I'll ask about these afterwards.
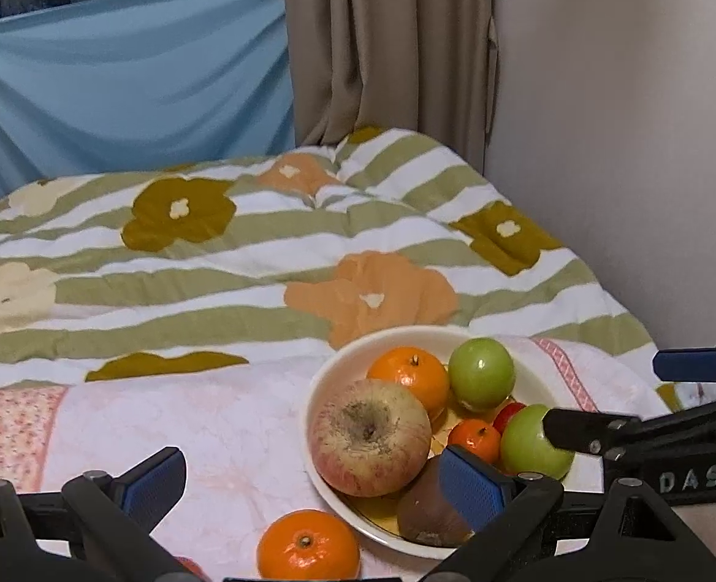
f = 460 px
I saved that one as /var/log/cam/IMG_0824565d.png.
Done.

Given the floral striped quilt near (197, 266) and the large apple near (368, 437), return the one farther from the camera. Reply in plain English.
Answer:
the floral striped quilt
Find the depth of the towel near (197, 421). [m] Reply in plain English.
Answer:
Looks like 0.329 m.
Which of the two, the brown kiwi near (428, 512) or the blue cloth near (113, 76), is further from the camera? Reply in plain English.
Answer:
The blue cloth lies farther out.
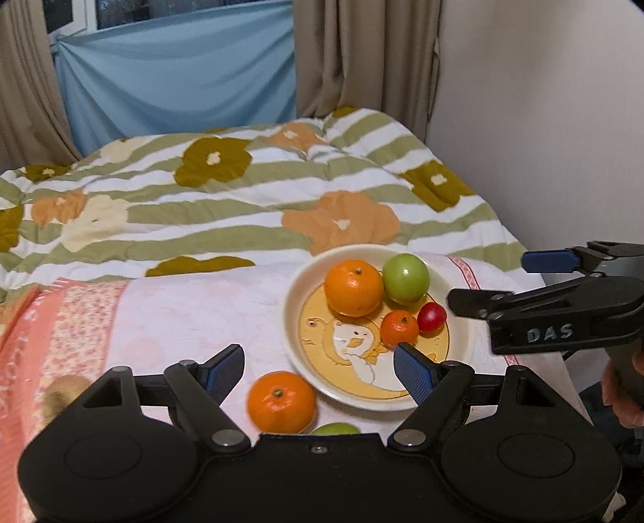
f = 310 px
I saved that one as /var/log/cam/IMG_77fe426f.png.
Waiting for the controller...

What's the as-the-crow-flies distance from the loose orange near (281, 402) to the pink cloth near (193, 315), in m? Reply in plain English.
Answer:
~0.161 m
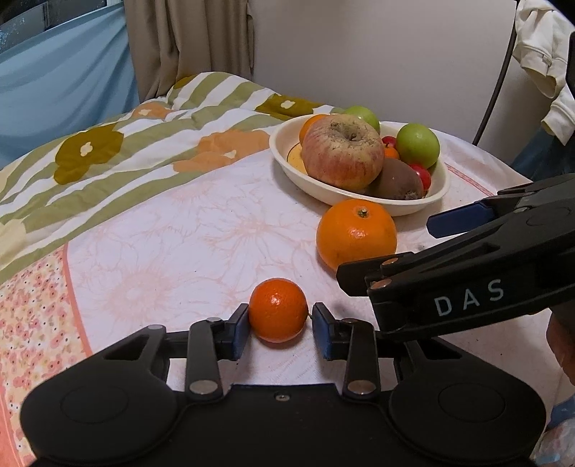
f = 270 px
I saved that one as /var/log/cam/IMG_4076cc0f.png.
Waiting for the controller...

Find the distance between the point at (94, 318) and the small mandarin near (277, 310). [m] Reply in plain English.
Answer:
It comes to 0.138 m.
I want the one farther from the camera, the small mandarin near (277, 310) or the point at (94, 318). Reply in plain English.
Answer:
The point at (94, 318).
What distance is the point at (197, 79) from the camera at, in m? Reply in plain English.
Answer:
The point at (197, 79) sits about 0.910 m away.
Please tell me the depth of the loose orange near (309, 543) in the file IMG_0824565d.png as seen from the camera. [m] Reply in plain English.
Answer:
Roughly 0.216 m.
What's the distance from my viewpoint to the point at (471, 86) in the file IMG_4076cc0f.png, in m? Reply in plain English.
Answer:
Roughly 0.588 m from the viewpoint.
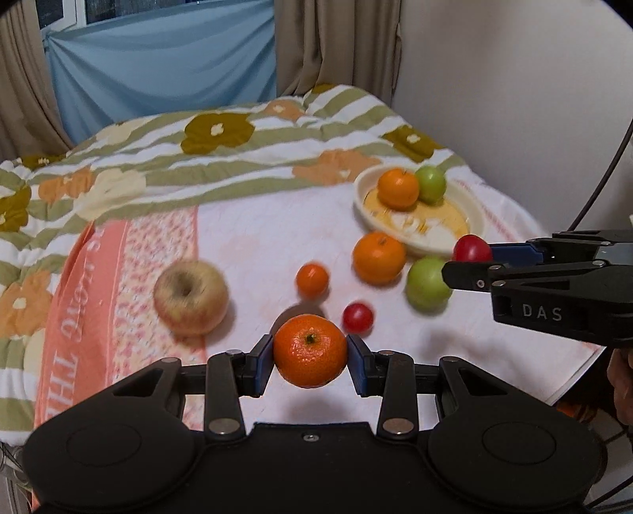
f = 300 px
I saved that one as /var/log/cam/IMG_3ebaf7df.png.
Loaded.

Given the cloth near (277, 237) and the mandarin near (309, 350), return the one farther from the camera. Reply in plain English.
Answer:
Probably the cloth.
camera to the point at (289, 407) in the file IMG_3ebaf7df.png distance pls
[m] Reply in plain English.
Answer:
I'd estimate 0.236 m.
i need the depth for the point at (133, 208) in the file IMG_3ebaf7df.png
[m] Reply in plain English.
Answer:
Depth: 0.690 m.
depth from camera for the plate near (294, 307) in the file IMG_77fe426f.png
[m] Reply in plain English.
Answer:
It's roughly 0.316 m from the lens.
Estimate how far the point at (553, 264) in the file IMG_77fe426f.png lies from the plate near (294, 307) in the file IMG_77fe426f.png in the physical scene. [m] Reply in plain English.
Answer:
That's roughly 0.250 m.
